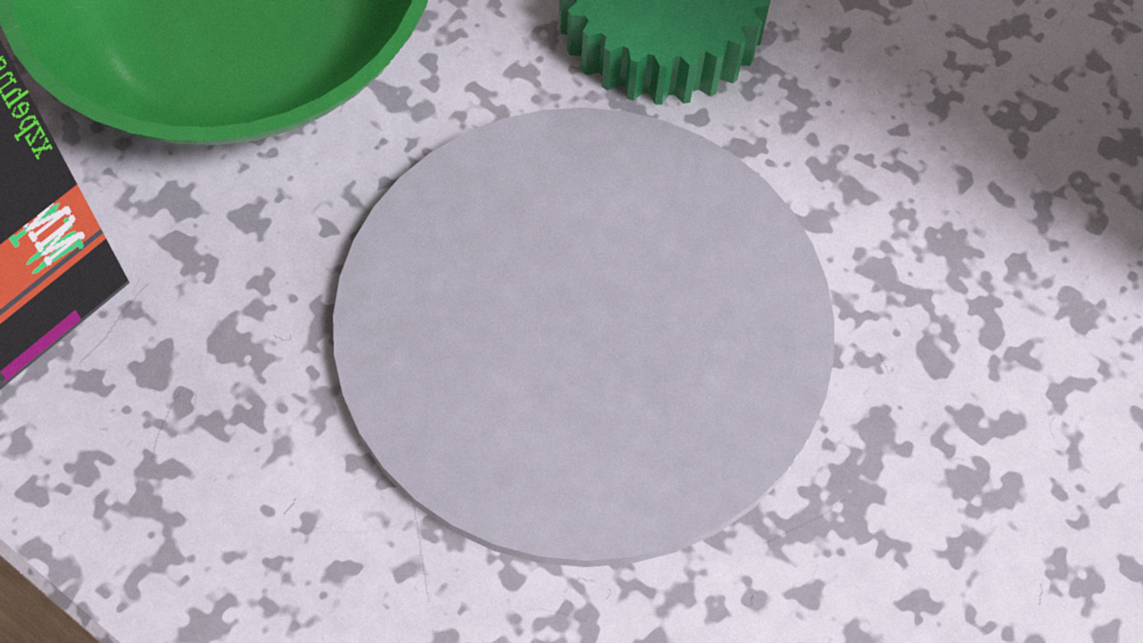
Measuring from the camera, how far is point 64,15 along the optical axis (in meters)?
0.294

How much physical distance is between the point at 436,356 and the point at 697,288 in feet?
0.167

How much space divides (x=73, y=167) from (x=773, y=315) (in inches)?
5.53

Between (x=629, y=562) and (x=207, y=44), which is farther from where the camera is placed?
(x=207, y=44)

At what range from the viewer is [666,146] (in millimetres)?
293

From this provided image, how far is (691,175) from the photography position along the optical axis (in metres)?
0.290

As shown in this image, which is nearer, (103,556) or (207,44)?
(103,556)

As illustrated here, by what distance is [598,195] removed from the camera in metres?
0.288

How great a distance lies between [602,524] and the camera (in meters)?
0.259

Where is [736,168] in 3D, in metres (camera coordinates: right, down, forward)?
(0.033, -0.030, 0.291)

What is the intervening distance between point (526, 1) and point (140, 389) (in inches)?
4.49

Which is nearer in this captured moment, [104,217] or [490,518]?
[490,518]

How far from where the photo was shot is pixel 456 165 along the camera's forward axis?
0.951ft

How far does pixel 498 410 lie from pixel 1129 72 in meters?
0.152

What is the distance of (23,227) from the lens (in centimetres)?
24.4

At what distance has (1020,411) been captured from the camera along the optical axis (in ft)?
0.900

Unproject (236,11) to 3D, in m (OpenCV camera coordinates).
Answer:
(-0.069, -0.064, 0.305)

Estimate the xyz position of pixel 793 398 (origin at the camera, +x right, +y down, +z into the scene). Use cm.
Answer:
(4.1, 1.4, 27.0)

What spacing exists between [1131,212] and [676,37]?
0.318 feet

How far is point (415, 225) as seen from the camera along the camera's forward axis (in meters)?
0.284
